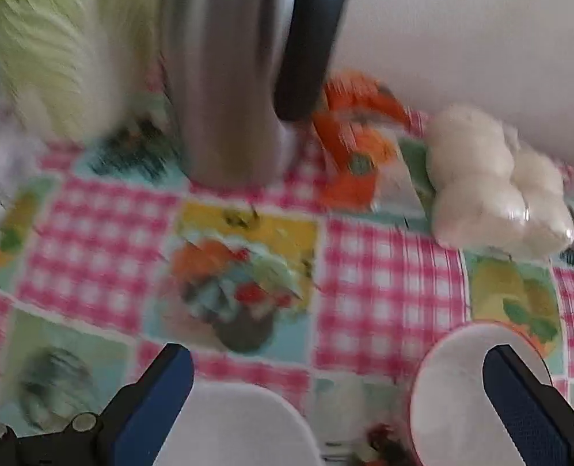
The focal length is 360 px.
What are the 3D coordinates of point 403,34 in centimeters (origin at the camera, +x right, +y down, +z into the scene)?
(12.0, -22.1, 32.9)

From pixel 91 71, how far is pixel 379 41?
0.293 m

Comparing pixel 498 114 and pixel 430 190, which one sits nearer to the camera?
pixel 430 190

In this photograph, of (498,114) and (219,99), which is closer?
(219,99)

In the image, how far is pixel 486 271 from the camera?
0.909ft

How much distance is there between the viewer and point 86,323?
22.5 centimetres

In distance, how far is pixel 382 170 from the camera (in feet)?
0.887

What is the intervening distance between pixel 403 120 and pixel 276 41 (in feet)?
0.597

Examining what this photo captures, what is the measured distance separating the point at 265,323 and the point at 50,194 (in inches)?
9.06

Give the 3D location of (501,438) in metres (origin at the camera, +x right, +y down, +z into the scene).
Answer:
(0.135, 0.134, 0.169)

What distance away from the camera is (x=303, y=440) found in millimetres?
153

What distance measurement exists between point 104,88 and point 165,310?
0.181 m

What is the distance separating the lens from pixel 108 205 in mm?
274

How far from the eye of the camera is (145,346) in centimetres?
22.4

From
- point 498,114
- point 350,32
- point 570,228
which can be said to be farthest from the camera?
point 498,114

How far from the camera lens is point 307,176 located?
1.020ft

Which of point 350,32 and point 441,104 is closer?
point 350,32

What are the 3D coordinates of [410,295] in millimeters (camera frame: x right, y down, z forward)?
(96, 49, 260)

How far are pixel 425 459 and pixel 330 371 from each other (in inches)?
3.65

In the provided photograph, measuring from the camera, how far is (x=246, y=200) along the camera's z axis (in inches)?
11.51

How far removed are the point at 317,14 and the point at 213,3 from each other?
81mm

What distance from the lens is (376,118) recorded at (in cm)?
30.9

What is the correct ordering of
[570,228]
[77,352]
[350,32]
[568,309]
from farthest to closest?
[350,32], [568,309], [570,228], [77,352]
